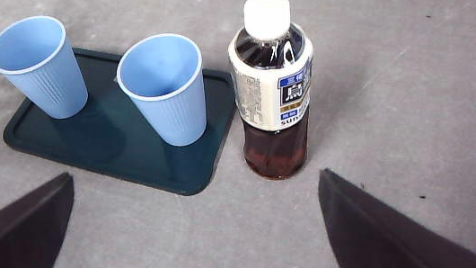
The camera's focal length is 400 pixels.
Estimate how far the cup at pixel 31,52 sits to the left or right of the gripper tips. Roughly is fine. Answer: Just about 19cm left.
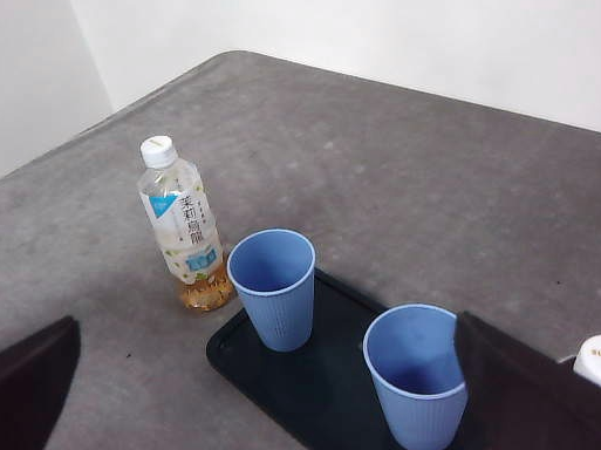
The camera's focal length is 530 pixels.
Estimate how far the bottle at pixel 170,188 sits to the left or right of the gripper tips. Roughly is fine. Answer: Just about 9cm left.
